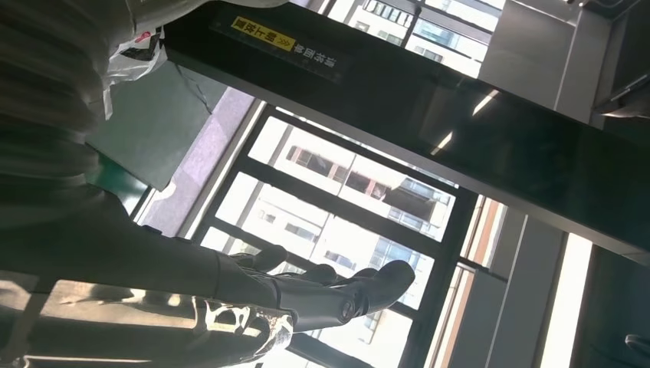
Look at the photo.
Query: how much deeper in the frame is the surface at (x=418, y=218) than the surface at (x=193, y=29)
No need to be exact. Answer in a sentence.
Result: The depth gap between the surface at (x=193, y=29) and the farther surface at (x=418, y=218) is 1.82 m.
